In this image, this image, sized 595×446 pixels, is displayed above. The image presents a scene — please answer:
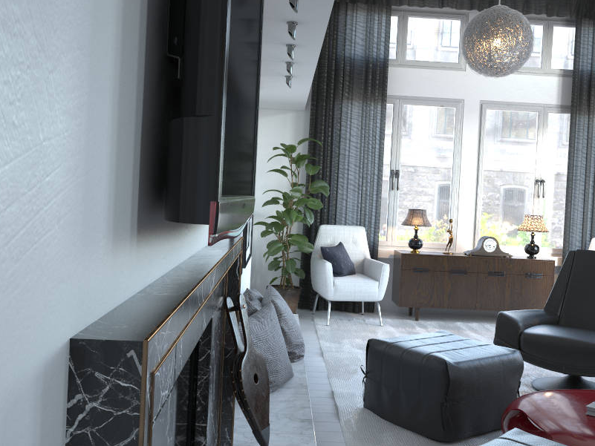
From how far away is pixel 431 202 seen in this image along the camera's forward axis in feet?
20.9

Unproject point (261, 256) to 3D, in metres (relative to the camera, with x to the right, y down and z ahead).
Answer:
(-0.35, 0.32, 6.32)

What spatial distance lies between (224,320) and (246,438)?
0.53m

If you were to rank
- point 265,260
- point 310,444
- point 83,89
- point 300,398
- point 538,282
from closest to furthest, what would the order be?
point 83,89, point 310,444, point 300,398, point 538,282, point 265,260

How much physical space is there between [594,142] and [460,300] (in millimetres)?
2055

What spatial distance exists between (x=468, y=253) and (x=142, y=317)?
5431 millimetres

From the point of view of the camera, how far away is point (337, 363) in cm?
427

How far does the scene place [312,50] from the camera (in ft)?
11.9

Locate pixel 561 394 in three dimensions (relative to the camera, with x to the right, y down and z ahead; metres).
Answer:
(1.11, 0.72, 2.76)

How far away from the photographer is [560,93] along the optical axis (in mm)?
6323

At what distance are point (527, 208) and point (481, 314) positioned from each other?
44.2 inches

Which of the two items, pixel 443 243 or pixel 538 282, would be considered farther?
pixel 443 243

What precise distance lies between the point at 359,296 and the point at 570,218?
2.29 metres

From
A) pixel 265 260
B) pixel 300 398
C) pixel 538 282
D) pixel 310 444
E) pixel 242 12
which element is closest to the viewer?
pixel 242 12

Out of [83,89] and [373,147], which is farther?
[373,147]

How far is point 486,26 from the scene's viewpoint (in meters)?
4.59

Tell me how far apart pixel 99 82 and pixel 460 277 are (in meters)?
5.44

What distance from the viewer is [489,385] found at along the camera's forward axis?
3055 millimetres

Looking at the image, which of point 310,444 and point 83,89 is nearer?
point 83,89

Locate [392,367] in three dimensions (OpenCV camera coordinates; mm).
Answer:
(458, 696, 3171)

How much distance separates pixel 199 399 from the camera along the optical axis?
6.13 ft

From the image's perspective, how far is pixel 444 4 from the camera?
6.04 meters

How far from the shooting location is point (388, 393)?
3190 millimetres
